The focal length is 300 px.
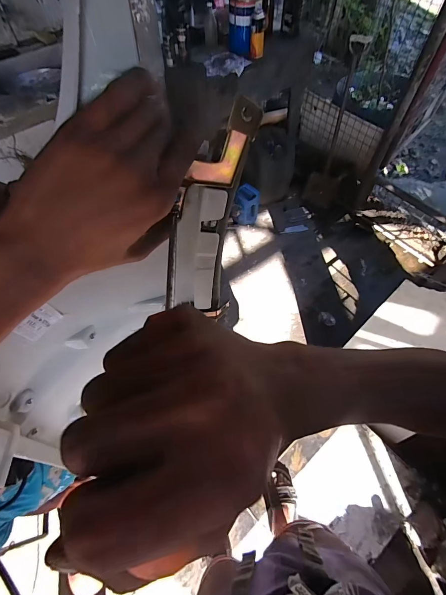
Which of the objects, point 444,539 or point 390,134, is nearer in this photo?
point 444,539

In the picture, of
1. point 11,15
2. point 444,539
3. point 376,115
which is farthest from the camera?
point 376,115

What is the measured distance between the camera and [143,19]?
119.8 cm

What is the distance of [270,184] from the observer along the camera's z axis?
1.850 metres

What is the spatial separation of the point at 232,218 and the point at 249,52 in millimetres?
811

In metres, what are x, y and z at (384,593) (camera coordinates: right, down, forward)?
(0.233, 0.427, 0.444)

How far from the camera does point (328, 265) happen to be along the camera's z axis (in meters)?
1.829

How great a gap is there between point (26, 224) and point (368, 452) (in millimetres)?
1508

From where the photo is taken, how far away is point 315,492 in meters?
1.270

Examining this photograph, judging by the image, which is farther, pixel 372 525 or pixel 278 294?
pixel 278 294

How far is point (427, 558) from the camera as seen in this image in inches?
46.58

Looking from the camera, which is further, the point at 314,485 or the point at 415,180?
the point at 415,180

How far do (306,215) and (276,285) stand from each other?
0.629 metres

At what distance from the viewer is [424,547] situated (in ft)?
3.919

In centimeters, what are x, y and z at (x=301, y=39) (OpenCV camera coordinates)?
(40.8, -134.8, 156.2)

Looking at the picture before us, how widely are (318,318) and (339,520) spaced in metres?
0.984

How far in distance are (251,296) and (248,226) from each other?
51.7cm

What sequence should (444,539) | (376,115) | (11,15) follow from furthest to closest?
(376,115), (11,15), (444,539)

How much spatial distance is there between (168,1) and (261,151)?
0.795 meters

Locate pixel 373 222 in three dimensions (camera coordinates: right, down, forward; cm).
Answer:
(96.1, -48.3, 192.4)

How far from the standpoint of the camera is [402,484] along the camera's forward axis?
1.264 meters

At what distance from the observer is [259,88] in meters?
1.534

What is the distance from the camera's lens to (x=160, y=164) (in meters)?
0.194
